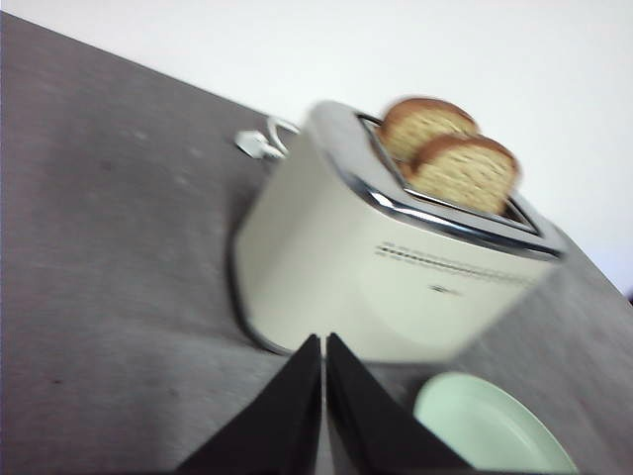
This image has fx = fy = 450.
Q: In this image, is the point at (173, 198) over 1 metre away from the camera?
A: no
